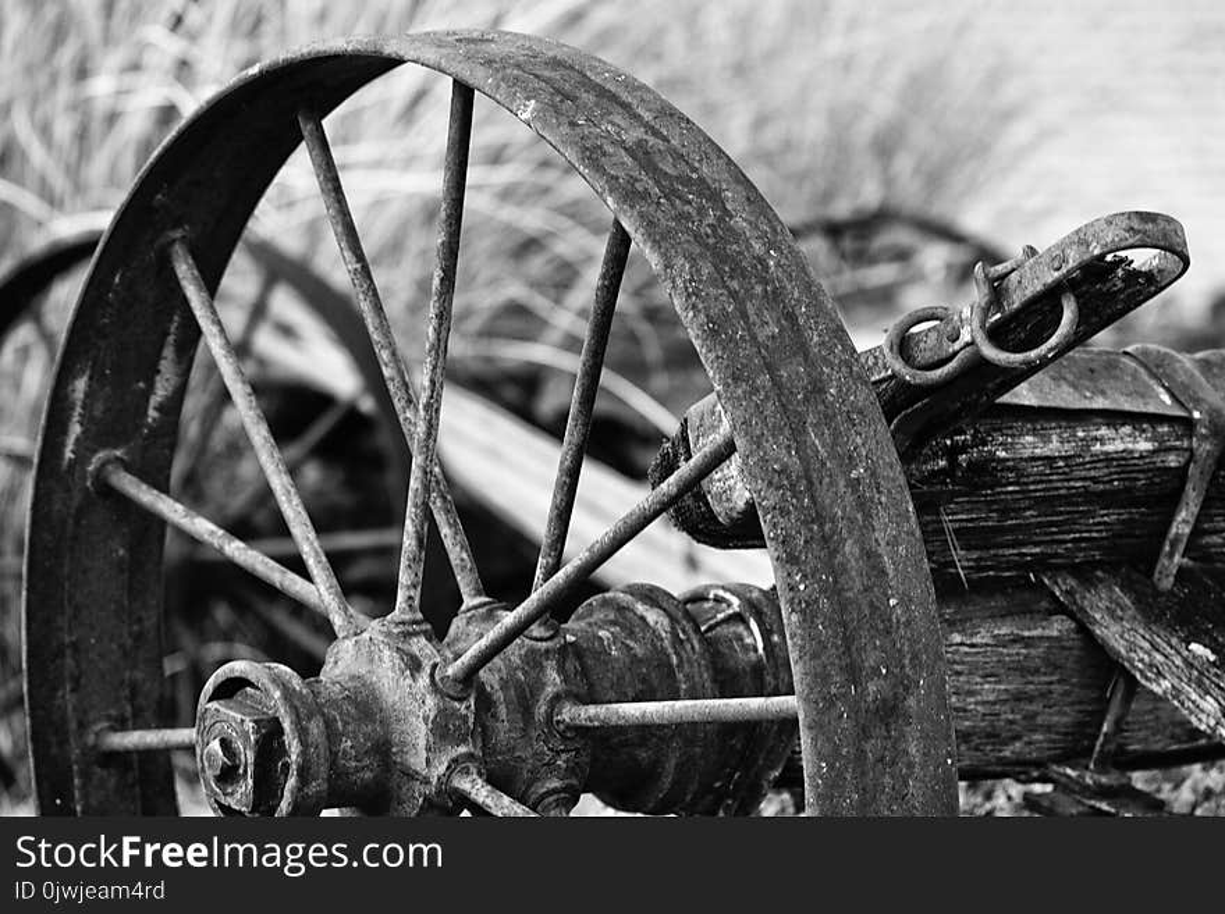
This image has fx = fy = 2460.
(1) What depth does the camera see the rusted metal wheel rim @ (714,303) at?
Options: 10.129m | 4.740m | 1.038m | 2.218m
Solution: 1.038m
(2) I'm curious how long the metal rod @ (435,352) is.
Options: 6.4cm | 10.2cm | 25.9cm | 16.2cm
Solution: 25.9cm
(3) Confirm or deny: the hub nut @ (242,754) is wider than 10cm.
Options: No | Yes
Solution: No
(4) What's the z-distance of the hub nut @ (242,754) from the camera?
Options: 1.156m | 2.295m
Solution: 1.156m
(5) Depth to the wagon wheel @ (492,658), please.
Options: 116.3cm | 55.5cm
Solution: 116.3cm
